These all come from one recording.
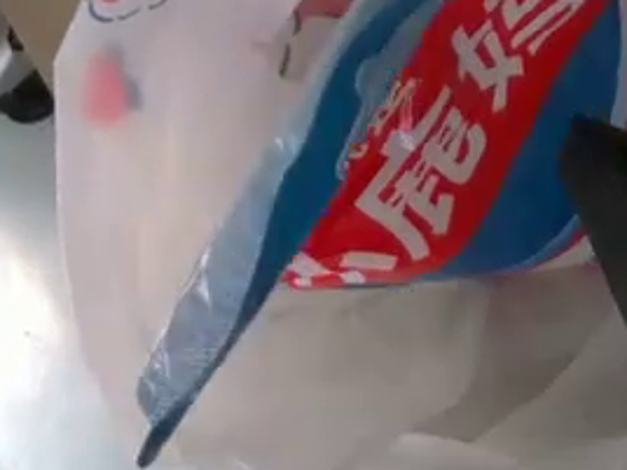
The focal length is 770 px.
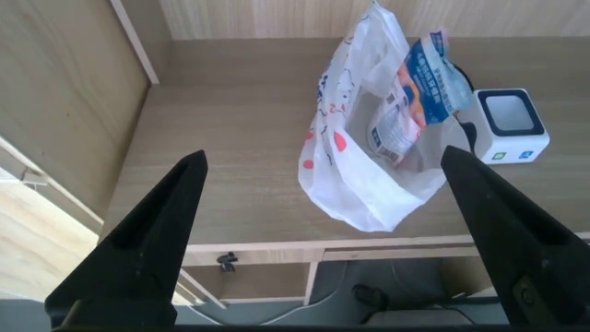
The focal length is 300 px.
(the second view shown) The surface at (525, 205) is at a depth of nine centimetres.
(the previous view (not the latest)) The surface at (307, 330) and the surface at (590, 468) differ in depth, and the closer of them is the surface at (590, 468).
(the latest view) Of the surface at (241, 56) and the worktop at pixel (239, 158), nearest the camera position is the worktop at pixel (239, 158).
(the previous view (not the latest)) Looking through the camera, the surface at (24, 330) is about one hundred eighty-one centimetres away.
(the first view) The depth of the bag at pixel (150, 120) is twenty-six centimetres.
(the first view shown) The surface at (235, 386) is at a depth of twenty-four centimetres.
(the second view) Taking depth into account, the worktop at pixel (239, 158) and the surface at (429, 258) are eighty-seven centimetres apart.
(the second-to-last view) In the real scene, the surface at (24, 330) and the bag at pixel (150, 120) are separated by one hundred seventy-one centimetres, point to point.
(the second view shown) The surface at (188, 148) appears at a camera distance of forty-eight centimetres.
